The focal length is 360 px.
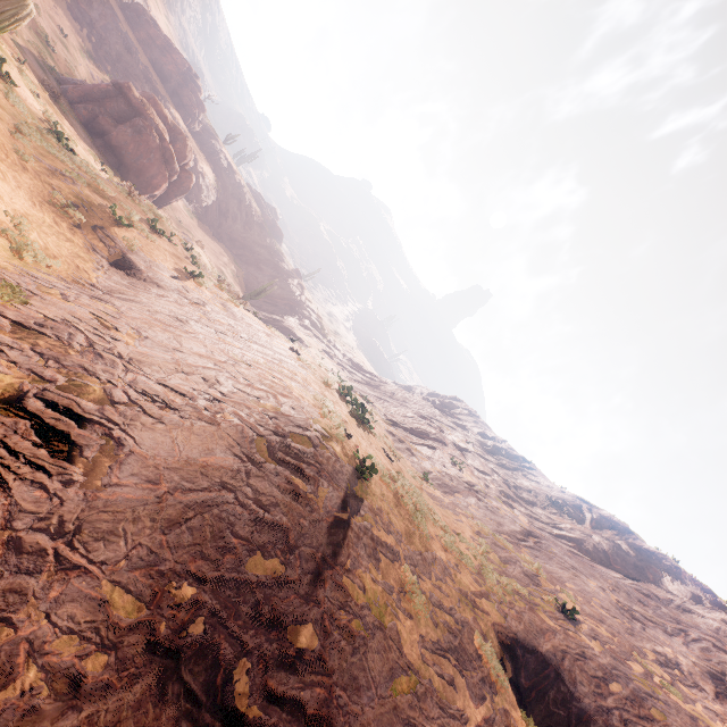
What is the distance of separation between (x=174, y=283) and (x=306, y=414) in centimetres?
748

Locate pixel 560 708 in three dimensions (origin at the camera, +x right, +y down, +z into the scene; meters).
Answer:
(4.50, 7.88, 8.30)

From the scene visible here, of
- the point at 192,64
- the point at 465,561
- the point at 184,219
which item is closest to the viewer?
the point at 465,561

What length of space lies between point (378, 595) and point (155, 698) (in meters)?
3.73

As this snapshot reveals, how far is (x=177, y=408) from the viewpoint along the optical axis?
5801mm

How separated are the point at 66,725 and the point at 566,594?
16.2 meters

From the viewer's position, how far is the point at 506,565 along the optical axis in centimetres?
1292

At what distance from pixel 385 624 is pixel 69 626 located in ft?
14.8

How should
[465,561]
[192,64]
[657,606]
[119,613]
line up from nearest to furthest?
[119,613], [465,561], [657,606], [192,64]

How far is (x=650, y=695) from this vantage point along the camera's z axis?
9.86 m

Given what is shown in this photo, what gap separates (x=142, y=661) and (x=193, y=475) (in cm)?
208

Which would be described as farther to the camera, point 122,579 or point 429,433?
point 429,433

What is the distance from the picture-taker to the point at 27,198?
920 centimetres

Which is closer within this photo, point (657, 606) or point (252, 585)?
point (252, 585)

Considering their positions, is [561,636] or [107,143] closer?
[561,636]

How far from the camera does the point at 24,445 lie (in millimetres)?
3914

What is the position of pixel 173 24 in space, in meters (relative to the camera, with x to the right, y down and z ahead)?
(-34.29, -61.10, 65.50)

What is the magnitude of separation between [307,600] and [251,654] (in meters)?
1.03

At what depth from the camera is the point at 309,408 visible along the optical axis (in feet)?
27.7

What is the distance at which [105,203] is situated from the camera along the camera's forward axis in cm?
1220

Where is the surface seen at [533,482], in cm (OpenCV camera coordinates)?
(1720, 1202, 3681)

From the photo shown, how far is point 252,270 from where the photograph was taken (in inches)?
2143

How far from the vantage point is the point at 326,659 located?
4.81 metres
